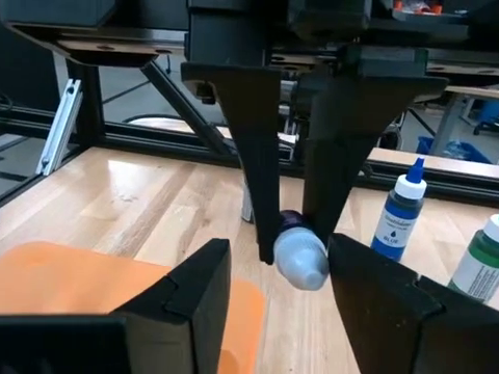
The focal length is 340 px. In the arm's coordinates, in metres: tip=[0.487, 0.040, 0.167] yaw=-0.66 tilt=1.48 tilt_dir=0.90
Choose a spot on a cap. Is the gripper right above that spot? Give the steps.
Cap: pixel (300, 259)
Spot straight below the gripper: (278, 264)
Error right in the picture: about 0.006 m
Error up in the picture: about -0.004 m
Picture right, in the arm's axes = (cos(yaw), sin(yaw)) = (cos(-0.66), sin(-0.66)) = (0.790, -0.613)
Picture up, in the arm's axes = (-sin(yaw), cos(yaw)) = (0.613, 0.790)
Move = error right * picture right + error up * picture up = 0.006 * (0.790, -0.613) + (-0.004) * (0.613, 0.790) = (0.002, -0.007) m
New position = tip + move = (0.487, 0.040) + (0.002, -0.007) = (0.489, 0.033) m
Length of the move = sqrt(0.002^2 + (-0.007)^2) = 0.007 m
Lined up (within 0.02 m)? 0.007 < 0.02, so yes
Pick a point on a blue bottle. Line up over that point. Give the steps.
Blue bottle: pixel (400, 217)
Spot straight below the gripper: (278, 264)
Error right in the picture: about 0.149 m
Error up in the picture: about 0.198 m
Picture right, in the arm's axes = (cos(yaw), sin(yaw)) = (cos(-0.66), sin(-0.66)) = (0.790, -0.613)
Picture up, in the arm's axes = (-sin(yaw), cos(yaw)) = (0.613, 0.790)
Move = error right * picture right + error up * picture up = 0.149 * (0.790, -0.613) + 0.198 * (0.613, 0.790) = (0.239, 0.065) m
New position = tip + move = (0.487, 0.040) + (0.239, 0.065) = (0.726, 0.105) m
Length of the move = sqrt(0.239^2 + 0.065^2) = 0.248 m
Lined up to begin with (within 0.02 m)? 0.248 >= 0.02, so no
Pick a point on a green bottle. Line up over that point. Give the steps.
Green bottle: pixel (493, 259)
Spot straight below the gripper: (278, 264)
Error right in the picture: about 0.201 m
Error up in the picture: about 0.134 m
Picture right, in the arm's axes = (cos(yaw), sin(yaw)) = (cos(-0.66), sin(-0.66)) = (0.790, -0.613)
Picture up, in the arm's axes = (-sin(yaw), cos(yaw)) = (0.613, 0.790)
Move = error right * picture right + error up * picture up = 0.201 * (0.790, -0.613) + 0.134 * (0.613, 0.790) = (0.241, -0.017) m
New position = tip + move = (0.487, 0.040) + (0.241, -0.017) = (0.728, 0.023) m
Length of the move = sqrt(0.241^2 + (-0.017)^2) = 0.242 m
Lined up to begin with (within 0.02 m)? 0.242 >= 0.02, so no
